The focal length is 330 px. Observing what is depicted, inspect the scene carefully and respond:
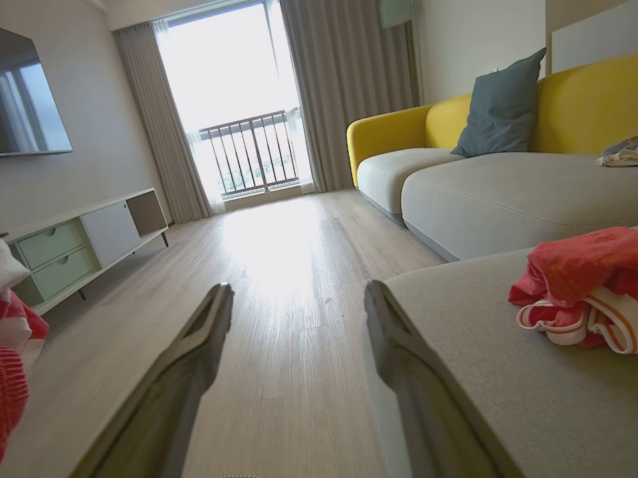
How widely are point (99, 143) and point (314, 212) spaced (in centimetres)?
179.2

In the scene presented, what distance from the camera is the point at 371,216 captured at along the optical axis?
2.225m

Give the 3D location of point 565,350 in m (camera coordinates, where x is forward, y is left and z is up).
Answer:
(0.323, -0.233, -0.106)

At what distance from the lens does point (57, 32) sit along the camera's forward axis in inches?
87.72

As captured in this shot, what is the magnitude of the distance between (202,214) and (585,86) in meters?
3.127

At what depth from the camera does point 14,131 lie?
1.637 metres

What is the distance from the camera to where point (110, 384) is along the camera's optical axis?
3.315 feet

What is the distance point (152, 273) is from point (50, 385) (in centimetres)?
102.3

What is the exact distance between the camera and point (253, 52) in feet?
11.017

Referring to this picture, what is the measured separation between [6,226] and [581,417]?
2.241 m

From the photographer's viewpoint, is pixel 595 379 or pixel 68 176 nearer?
pixel 595 379

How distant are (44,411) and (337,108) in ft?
10.914

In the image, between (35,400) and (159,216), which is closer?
(35,400)

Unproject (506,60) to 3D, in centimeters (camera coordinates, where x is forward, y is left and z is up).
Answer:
(217.7, -120.8, 115.4)

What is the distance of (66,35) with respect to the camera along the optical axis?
232.2cm

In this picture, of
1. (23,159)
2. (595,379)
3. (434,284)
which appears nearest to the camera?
(595,379)

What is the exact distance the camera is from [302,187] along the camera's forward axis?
3.595 meters

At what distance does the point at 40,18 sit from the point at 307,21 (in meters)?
2.274

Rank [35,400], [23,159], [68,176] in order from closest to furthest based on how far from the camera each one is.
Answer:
1. [35,400]
2. [23,159]
3. [68,176]

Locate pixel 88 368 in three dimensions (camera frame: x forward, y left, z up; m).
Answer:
(1.128, 0.837, -0.471)

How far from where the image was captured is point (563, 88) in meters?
1.307

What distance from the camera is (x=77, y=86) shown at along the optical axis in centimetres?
233.9
